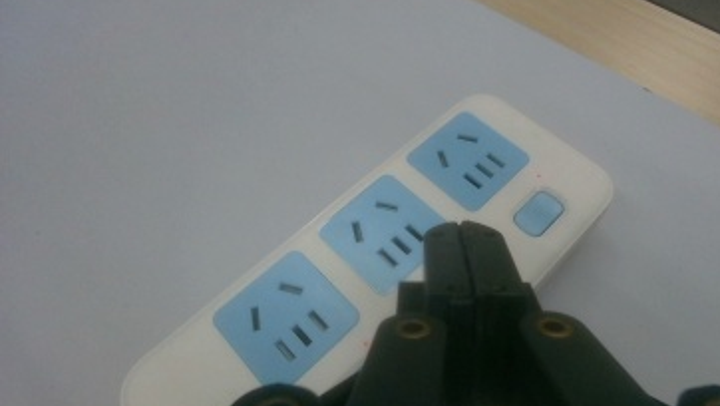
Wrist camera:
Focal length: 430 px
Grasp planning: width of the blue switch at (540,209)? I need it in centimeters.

Maybe 1.1 cm.

